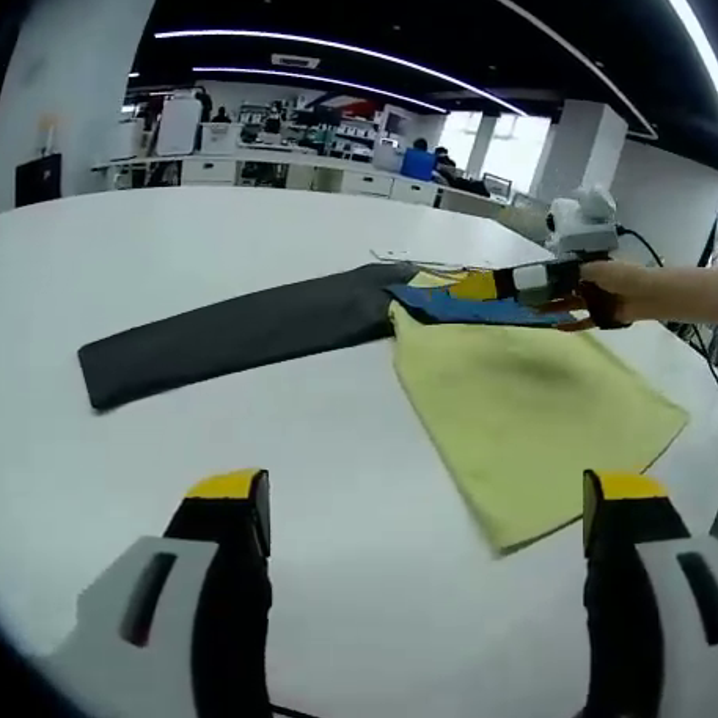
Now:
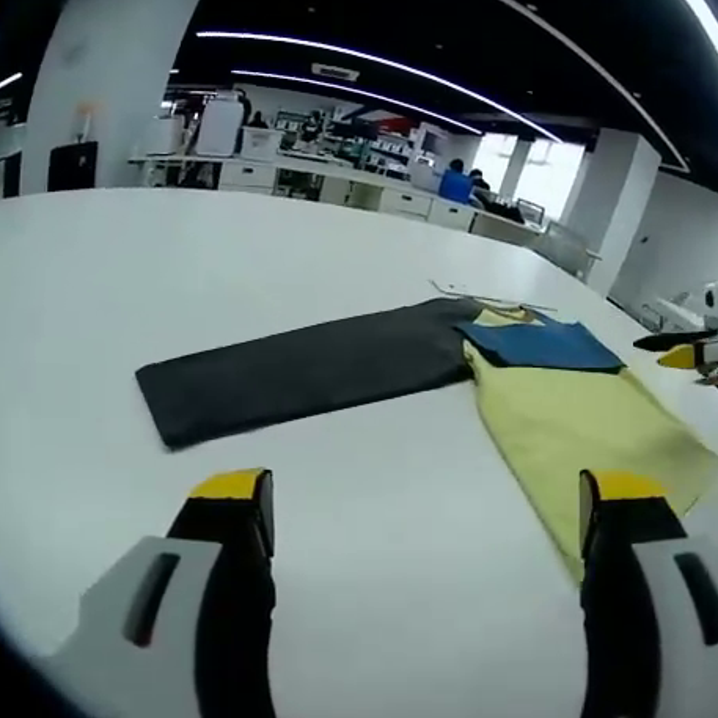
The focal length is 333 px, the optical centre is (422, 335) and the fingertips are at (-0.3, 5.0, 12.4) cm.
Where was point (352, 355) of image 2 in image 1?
[274, 319]
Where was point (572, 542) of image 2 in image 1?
[488, 502]
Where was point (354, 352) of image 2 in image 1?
[276, 316]
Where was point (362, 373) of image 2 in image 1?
[280, 334]
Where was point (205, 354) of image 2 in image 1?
[142, 328]
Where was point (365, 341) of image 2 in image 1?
[290, 306]
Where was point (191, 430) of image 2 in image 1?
[117, 393]
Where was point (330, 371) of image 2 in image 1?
[252, 335]
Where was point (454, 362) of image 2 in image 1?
[376, 320]
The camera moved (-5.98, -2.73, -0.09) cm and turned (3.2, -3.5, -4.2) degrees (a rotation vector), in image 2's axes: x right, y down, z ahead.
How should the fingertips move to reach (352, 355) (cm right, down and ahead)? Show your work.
Same point in image 1: (274, 319)
Lens distortion: too large to triangulate
Estimated depth ≈ 31.2 cm
Right of the camera = (x - centre x) × depth / focal length = (352 - 422) × 31.2 / 333 = -6.6 cm
Down from the camera = (y - centre y) × depth / focal length = (355 - 335) × 31.2 / 333 = 1.9 cm
Offset = (right, down, depth) - fingertips = (-6.6, 1.9, 31.2) - (-0.3, 5.0, 12.4) = (-6.3, -3.1, 18.8) cm
Between the fingers? no
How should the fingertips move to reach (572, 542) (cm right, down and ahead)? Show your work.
Same point in image 1: (488, 502)
Lens distortion: too large to triangulate
Estimated depth ≈ 18.9 cm
Right of the camera ≈ 10.9 cm
Down from the camera ≈ 15.1 cm
Offset = (right, down, depth) - fingertips = (10.9, 15.1, 18.9) - (-0.3, 5.0, 12.4) = (11.2, 10.1, 6.5) cm
Between the fingers? no
